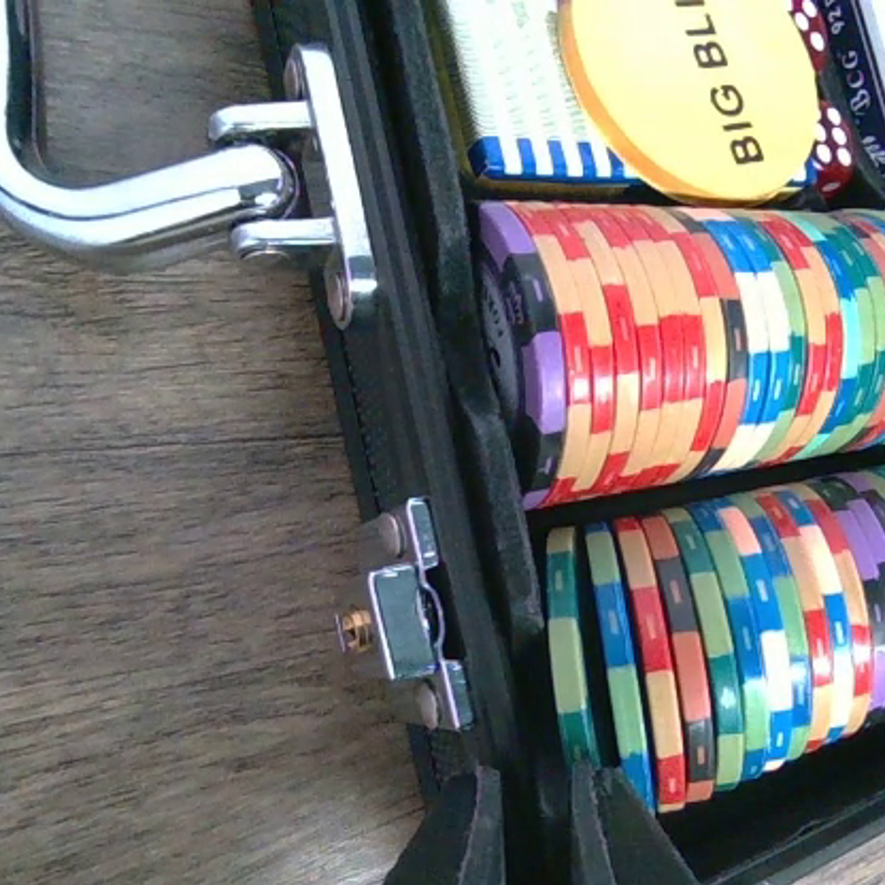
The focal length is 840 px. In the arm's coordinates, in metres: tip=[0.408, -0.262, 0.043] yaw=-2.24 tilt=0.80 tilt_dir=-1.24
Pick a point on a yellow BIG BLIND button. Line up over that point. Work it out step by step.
Yellow BIG BLIND button: at (696, 90)
Where the gripper would land: (537, 821)
Offset right in the picture: about 0.026 m
Offset up in the picture: about 0.104 m
Picture right, in the arm's axes = (cos(yaw), sin(yaw)) = (cos(-2.24), sin(-2.24)) = (-0.620, -0.784)
Picture up, in the arm's axes = (-sin(yaw), cos(yaw)) = (0.784, -0.620)
Move = offset right * picture right + offset up * picture up = 0.026 * (-0.620, -0.784) + 0.104 * (0.784, -0.620) = (0.065, -0.085) m
New position = tip + move = (0.408, -0.262) + (0.065, -0.085) = (0.473, -0.347) m
Distance to move = sqrt(0.065^2 + (-0.085)^2) = 0.107 m
Lined up before moving (within 0.02 m)? 0.107 >= 0.02, so no
